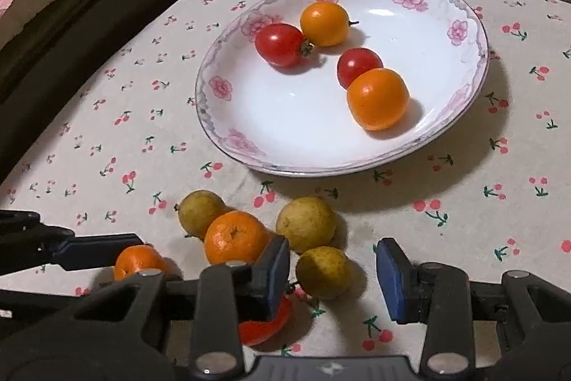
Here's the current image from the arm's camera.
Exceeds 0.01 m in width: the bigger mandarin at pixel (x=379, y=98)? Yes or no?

Yes.

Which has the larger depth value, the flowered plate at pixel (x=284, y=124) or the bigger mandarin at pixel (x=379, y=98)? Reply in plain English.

Of the flowered plate at pixel (x=284, y=124) and the bigger mandarin at pixel (x=379, y=98), the more distant from the viewpoint is the flowered plate.

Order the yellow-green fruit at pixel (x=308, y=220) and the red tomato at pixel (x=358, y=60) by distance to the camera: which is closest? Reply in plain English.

Looking at the yellow-green fruit at pixel (x=308, y=220) and the red tomato at pixel (x=358, y=60), what sits nearer the lens is the yellow-green fruit.

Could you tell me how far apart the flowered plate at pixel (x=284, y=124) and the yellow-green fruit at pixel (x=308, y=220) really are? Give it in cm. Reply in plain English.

Going straight from the flowered plate at pixel (x=284, y=124) to the yellow-green fruit at pixel (x=308, y=220) covers 8.2 cm.

